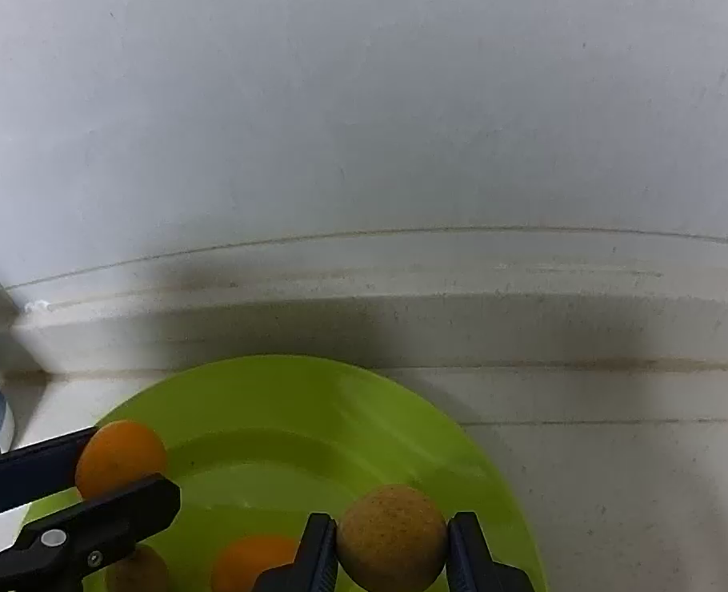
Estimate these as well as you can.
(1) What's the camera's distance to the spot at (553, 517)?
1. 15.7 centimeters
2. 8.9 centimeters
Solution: 1.
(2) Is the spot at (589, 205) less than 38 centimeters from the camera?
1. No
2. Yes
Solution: 2.
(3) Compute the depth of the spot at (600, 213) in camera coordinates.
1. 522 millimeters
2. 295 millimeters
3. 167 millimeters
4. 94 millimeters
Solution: 3.
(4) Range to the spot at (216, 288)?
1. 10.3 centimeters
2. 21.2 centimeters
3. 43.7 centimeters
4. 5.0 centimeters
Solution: 2.
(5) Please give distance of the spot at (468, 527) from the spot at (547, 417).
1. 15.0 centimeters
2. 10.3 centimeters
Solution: 2.
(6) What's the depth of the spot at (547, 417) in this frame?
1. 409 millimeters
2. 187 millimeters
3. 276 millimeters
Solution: 2.
